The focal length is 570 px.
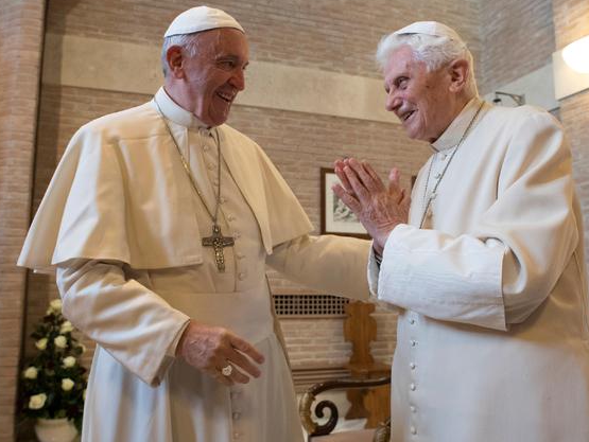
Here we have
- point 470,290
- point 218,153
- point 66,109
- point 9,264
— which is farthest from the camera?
point 66,109

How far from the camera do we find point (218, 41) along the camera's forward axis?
190cm

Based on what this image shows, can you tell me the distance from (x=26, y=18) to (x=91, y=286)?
477 centimetres

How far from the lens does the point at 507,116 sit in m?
1.62

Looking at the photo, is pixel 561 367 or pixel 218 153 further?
pixel 218 153

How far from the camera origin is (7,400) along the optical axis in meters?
4.98

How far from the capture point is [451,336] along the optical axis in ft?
5.04

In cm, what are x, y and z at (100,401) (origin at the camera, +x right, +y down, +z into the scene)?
(-58, 54, 168)

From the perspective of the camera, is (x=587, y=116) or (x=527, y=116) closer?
(x=527, y=116)

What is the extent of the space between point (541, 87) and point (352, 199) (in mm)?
6246

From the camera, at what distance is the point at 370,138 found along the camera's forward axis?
7.57 m

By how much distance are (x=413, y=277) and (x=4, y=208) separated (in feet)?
15.5

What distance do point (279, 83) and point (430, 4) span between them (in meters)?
2.68

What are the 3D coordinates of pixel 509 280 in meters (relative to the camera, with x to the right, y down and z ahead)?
(0.50, 0.14, 1.33)

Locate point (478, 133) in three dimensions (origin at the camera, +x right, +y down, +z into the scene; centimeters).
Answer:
(54, -26, 169)

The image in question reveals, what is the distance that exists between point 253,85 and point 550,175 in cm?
591

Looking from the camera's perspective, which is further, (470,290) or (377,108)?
(377,108)

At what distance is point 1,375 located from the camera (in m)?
4.98

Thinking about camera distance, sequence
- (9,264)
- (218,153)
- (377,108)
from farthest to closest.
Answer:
(377,108)
(9,264)
(218,153)

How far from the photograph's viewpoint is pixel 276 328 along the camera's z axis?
1961mm

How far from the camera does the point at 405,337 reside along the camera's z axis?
5.67 ft

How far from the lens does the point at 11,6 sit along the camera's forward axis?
5388 mm

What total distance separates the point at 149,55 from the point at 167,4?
714 millimetres
